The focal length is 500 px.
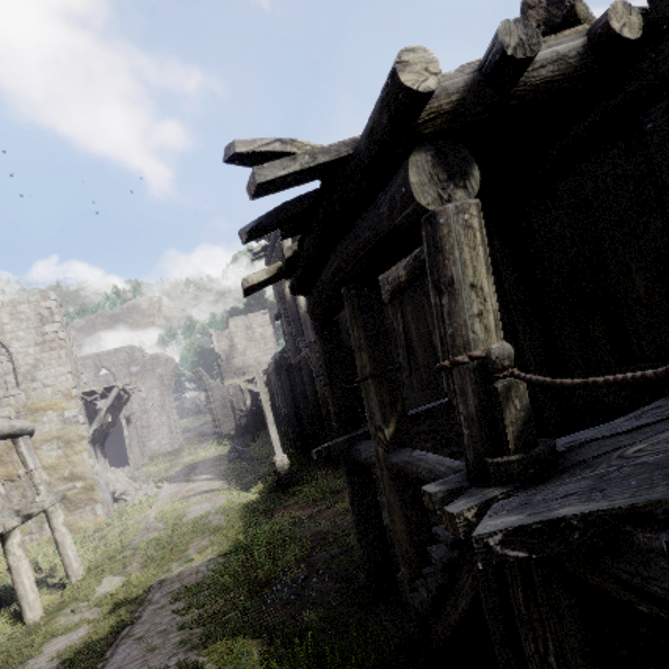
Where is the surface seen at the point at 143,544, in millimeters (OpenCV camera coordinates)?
(-6065, 6745, 16675)

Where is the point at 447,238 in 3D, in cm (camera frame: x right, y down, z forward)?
(75, -63, 323)

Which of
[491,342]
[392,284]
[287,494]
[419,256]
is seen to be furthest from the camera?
[287,494]

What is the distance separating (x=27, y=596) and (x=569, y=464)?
14.2 m

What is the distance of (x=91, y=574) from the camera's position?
48.8 feet

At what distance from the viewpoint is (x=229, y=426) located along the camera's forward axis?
163ft

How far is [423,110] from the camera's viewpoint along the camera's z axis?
331 cm

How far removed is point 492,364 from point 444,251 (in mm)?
801

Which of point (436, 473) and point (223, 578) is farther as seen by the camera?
point (223, 578)

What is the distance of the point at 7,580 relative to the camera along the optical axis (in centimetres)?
1918

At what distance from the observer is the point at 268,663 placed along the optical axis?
20.9 feet

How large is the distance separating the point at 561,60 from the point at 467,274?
1.90 metres

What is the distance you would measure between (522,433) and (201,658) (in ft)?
19.9

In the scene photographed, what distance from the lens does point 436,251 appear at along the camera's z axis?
3.28m

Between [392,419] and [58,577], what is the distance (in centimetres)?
1691

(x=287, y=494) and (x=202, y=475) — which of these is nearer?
(x=287, y=494)

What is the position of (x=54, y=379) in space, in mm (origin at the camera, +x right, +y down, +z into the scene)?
(-13084, 2122, 24695)

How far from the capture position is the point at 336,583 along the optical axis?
8.35m

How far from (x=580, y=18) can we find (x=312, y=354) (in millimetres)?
17580

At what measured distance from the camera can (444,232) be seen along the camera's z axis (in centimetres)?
324

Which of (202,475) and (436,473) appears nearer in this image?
(436,473)

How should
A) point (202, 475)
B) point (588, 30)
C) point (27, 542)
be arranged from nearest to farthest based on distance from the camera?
point (588, 30) → point (27, 542) → point (202, 475)

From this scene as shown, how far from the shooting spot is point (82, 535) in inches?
881
